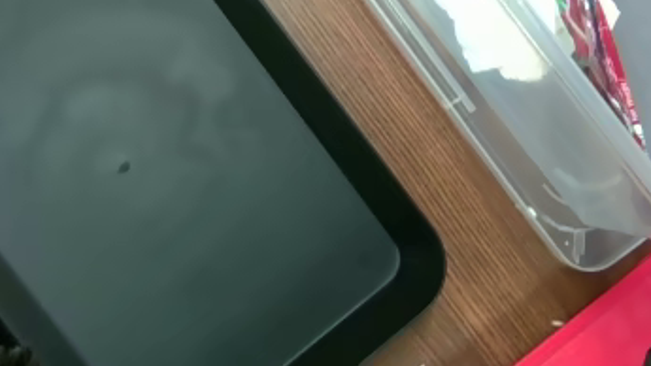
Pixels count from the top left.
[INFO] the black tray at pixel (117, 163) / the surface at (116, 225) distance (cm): 3
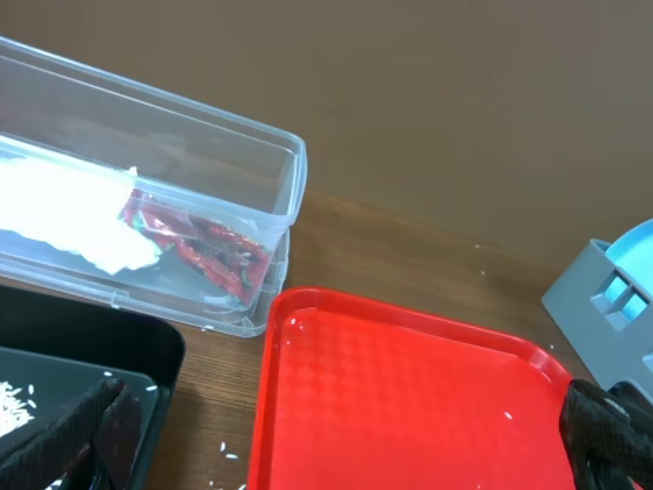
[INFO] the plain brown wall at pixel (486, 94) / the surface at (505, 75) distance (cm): 3
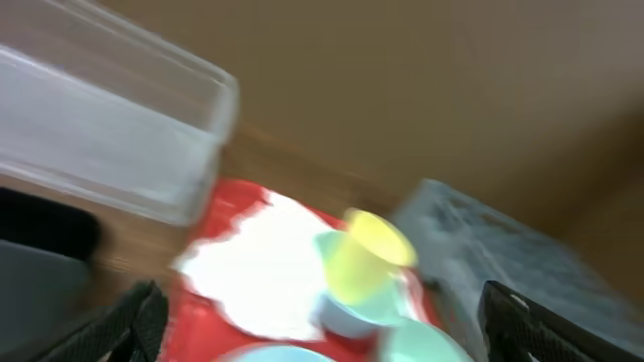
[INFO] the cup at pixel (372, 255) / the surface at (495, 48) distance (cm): 50
